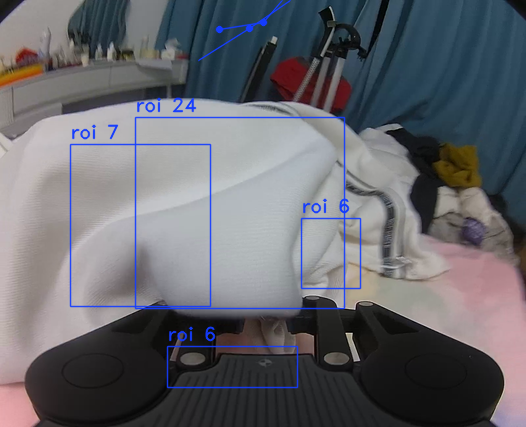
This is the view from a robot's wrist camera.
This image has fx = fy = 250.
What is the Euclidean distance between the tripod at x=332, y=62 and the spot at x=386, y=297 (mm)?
Between the tripod at x=332, y=62 and the spot at x=386, y=297, the distance is 1060 millimeters.
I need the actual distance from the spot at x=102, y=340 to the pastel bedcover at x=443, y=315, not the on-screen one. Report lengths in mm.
Straight-line distance, the spot at x=102, y=340 to the pastel bedcover at x=443, y=315: 298 millimeters.
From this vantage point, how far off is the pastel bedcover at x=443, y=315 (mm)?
The pastel bedcover at x=443, y=315 has a depth from the camera of 213 millimeters.
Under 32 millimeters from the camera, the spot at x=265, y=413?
no
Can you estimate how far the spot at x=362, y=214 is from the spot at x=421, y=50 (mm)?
A string stretched from the spot at x=421, y=50 to the spot at x=362, y=214 would measure 1256 millimeters.
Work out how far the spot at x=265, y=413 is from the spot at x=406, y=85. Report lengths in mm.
The estimated distance from the spot at x=406, y=85 to the spot at x=265, y=413 is 1409 millimeters.
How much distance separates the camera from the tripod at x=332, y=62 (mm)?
From the look of it, the tripod at x=332, y=62 is 886 millimeters from the camera.
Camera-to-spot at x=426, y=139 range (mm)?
The depth of the spot at x=426, y=139 is 878 millimeters.
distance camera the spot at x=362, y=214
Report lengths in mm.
Measured from the camera, the spot at x=362, y=214 is 269 millimeters away.
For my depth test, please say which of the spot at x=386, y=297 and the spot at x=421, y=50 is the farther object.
Of the spot at x=386, y=297 and the spot at x=421, y=50, the one farther from the camera is the spot at x=421, y=50.
